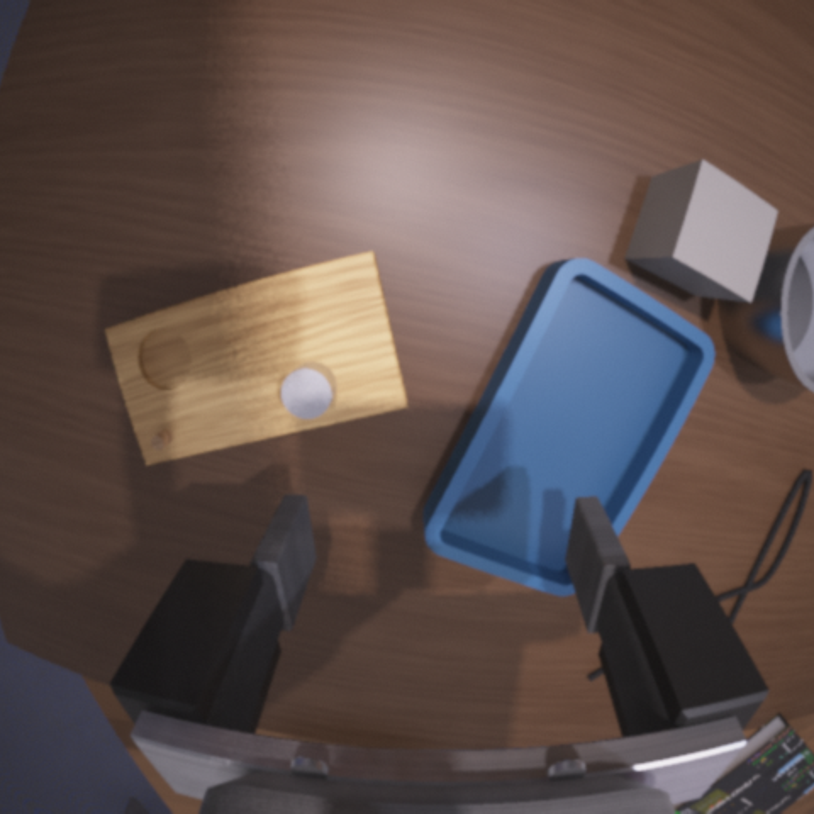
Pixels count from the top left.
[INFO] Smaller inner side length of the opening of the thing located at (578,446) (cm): 5.2 cm
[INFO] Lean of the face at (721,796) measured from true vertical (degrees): 90 deg
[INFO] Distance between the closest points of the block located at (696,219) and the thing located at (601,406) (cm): 0.9 cm
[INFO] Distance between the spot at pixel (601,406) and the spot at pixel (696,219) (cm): 6.5 cm
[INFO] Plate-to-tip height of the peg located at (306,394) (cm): 1.2 cm
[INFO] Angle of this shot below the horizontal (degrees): 75 deg
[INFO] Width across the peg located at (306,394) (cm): 1.3 cm
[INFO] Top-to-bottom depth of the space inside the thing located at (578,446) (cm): 1.0 cm
